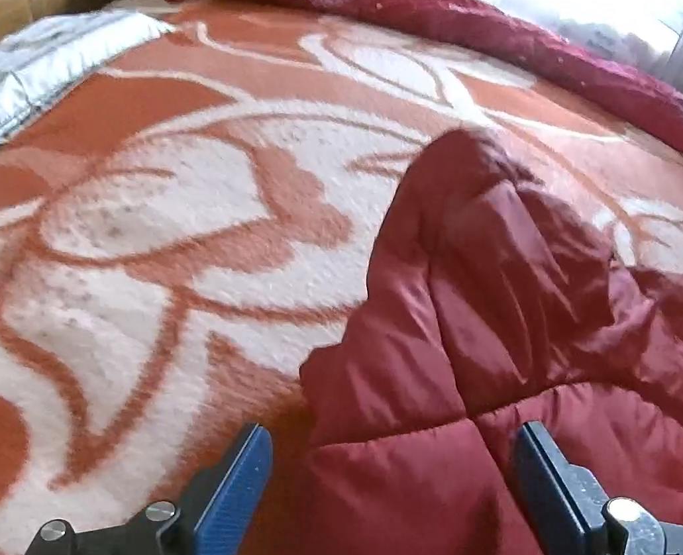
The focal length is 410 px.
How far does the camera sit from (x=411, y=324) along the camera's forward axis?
153 mm

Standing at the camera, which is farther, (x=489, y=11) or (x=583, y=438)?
(x=489, y=11)

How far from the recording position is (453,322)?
154 mm

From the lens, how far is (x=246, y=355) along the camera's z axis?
0.234 m

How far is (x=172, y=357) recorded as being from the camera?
0.223 m

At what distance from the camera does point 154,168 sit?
0.351 meters

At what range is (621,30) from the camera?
107.4cm

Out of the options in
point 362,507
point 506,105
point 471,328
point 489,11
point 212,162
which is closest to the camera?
point 362,507

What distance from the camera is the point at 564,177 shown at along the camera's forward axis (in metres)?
0.481

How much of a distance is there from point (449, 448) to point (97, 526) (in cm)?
17.4

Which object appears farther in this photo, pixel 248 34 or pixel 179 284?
pixel 248 34

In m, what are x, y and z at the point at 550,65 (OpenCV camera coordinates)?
(0.491, -0.543, 0.815)

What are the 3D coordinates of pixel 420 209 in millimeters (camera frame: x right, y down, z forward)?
(38, -34, 196)

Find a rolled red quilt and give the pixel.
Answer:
(445, 13)

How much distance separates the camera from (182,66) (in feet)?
1.691

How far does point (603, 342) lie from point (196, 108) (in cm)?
46.5

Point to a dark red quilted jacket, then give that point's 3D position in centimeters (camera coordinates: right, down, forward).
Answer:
(544,364), at (8.0, 3.4, 14.5)

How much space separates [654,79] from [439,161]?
130.1cm

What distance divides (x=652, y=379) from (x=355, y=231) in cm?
24.5
